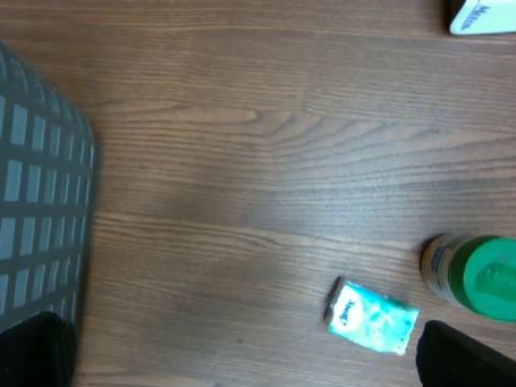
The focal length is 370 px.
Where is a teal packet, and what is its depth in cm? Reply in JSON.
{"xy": [371, 318], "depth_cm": 34.3}
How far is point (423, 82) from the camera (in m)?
0.37
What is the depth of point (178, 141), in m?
0.39
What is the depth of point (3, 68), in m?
0.21
